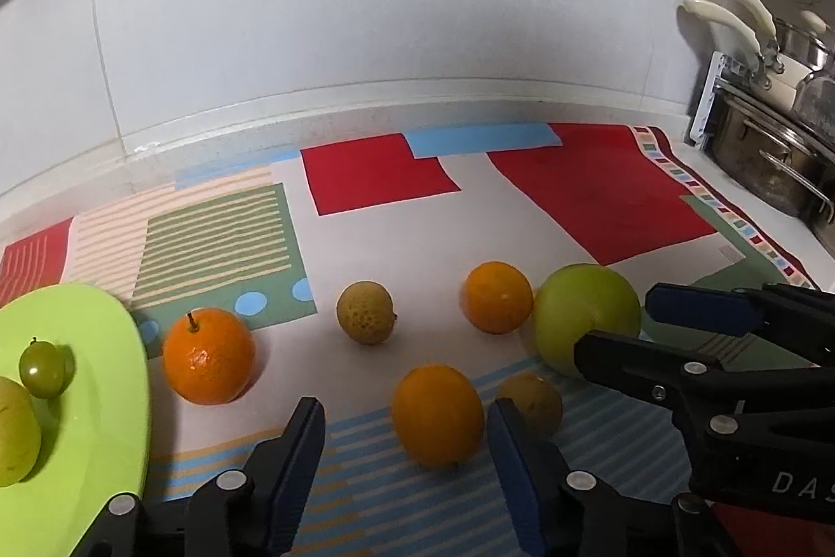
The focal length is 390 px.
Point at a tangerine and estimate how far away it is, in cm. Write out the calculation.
Pixel: (436, 407)
Opposite edges: (427, 365), (447, 463)
Size in pixels = √((447 − 427)² + (463 − 365)²) = 100 px
Physical size ≈ 3.5 cm
Depth = focal length × physical size ÷ size in pixels = 390 × 3.5 ÷ 100 = 13.7 cm
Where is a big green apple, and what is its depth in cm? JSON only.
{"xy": [581, 297], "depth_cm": 14.2}
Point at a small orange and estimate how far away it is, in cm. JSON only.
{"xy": [206, 350], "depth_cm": 13.4}
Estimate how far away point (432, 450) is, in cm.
12.4
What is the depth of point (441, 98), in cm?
31.5
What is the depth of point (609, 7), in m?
0.29
